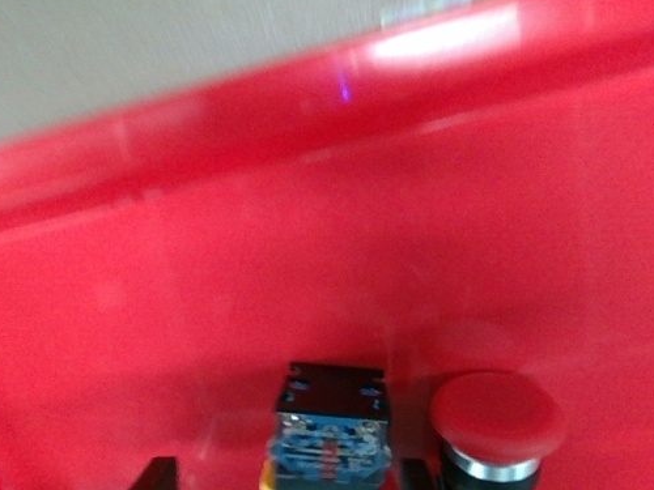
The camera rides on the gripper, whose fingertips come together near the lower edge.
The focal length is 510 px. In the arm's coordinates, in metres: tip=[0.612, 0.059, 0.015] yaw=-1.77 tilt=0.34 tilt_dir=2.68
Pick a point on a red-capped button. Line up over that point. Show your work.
Red-capped button: at (497, 418)
Going straight down, the gripper lands at: (288, 479)
Offset right in the image ≈ 0.065 m
Offset up in the image ≈ 0.023 m
Image right, in the arm's axes = (cos(yaw), sin(yaw)) = (cos(-1.77), sin(-1.77)) = (-0.198, -0.980)
Image up, in the arm's axes = (-sin(yaw), cos(yaw)) = (0.980, -0.198)
Move = offset right × image right + offset up × image up = 0.065 × (-0.198, -0.980) + 0.023 × (0.980, -0.198) = (0.010, -0.068) m
New position = tip + move = (0.612, 0.059) + (0.010, -0.068) = (0.622, -0.009) m
Length of the move = √(0.010² + (-0.068)²) = 0.069 m
Lined up before the move (within 0.02 m)? 0.069 ≥ 0.02, so no
